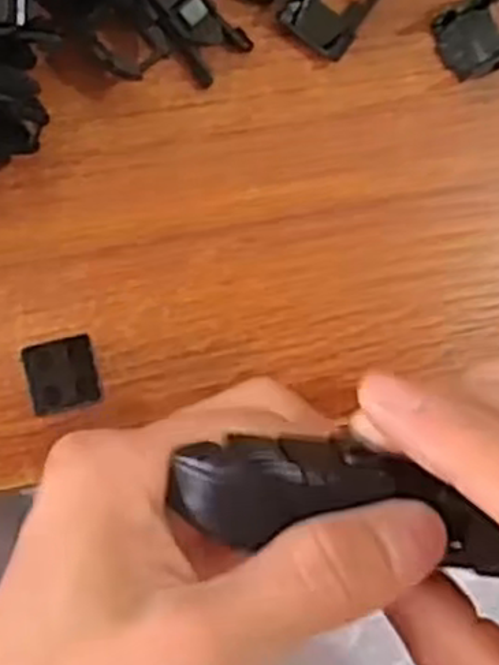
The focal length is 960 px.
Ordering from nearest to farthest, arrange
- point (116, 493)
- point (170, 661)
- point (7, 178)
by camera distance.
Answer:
point (170, 661)
point (116, 493)
point (7, 178)

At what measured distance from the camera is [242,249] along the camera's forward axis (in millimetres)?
287

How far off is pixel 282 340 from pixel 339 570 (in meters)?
0.113

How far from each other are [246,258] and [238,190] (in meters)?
0.021

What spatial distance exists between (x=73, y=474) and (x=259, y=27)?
0.158 meters

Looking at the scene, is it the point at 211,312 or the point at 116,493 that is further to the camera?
the point at 211,312

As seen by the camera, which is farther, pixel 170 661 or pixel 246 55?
pixel 246 55

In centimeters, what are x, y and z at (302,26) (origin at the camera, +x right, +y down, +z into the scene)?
(1.6, -9.4, 29.1)

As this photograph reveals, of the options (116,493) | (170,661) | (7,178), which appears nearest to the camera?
(170,661)

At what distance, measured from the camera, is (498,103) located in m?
0.300

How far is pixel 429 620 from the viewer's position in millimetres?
200

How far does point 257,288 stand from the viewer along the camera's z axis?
11.30 inches

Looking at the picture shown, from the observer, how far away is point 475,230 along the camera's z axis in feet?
0.976

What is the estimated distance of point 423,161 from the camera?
0.973ft

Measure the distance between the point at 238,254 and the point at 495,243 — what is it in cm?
7.9

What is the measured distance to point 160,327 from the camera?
282mm

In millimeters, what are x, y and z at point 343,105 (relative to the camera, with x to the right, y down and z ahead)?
(29, -69, 292)

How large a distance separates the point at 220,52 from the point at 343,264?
0.244ft

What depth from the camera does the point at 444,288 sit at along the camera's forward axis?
11.60 inches

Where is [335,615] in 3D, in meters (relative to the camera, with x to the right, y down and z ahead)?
(0.015, 0.051, 0.181)

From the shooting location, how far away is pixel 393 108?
295 mm

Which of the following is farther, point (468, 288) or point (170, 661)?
point (468, 288)
